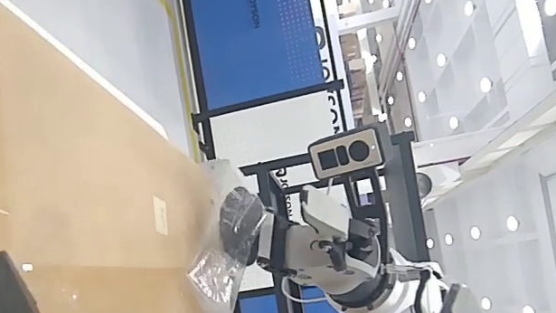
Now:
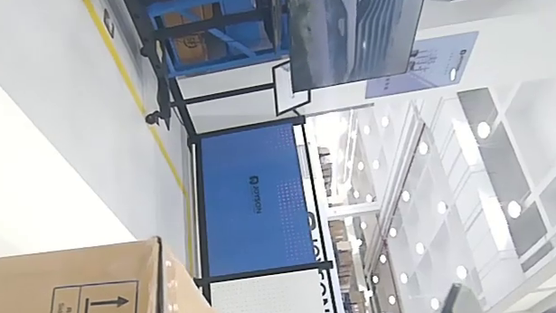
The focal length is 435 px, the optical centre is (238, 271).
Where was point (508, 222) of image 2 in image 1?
[543, 22]
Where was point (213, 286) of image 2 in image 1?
[213, 121]
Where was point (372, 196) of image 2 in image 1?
[389, 1]
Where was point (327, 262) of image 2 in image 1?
[337, 82]
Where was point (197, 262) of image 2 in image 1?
[193, 97]
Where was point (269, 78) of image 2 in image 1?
out of view
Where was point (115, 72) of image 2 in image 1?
out of view
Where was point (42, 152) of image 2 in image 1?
out of view
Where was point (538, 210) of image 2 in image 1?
out of view
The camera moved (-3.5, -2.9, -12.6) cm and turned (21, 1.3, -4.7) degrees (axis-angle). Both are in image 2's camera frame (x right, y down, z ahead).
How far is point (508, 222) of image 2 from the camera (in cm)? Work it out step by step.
In image 1: (543, 22)
Lens distortion: too large to triangulate
Depth ≈ 509.8 cm
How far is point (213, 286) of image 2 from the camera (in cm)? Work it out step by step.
In image 1: (213, 121)
Lens distortion: small
Without the rotation = (213, 121) rotated by (-21, -1.3, 4.7) degrees = (210, 284)
Parallax in x = 210 - 213 = -3 px, too small to triangulate
Depth ≈ 361.2 cm
